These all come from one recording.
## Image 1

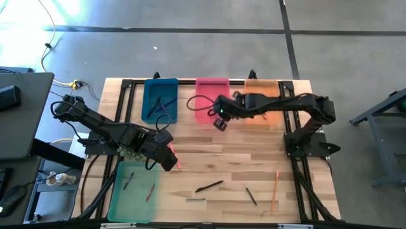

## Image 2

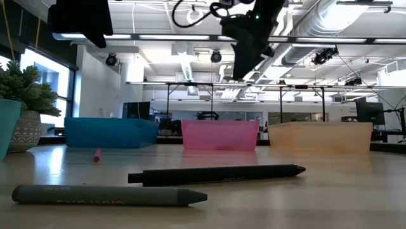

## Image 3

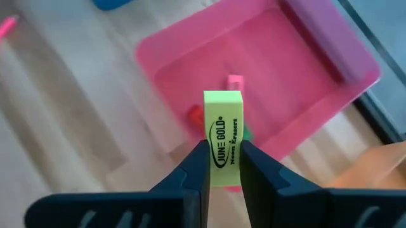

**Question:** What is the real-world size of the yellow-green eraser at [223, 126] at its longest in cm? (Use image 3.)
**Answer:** Roughly 4.8 cm.

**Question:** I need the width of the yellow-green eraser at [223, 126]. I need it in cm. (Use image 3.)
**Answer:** Roughly 1.8 cm.

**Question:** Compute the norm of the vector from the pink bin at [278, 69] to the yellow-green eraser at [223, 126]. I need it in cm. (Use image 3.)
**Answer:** Roughly 24.5 cm.

